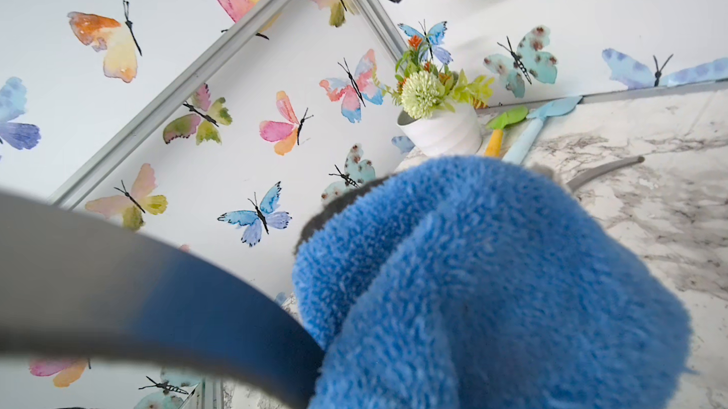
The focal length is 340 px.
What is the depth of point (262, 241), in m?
0.738
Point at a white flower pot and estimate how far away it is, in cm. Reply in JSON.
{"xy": [447, 133], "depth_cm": 55.3}
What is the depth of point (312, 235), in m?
0.084
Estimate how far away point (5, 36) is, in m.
0.518
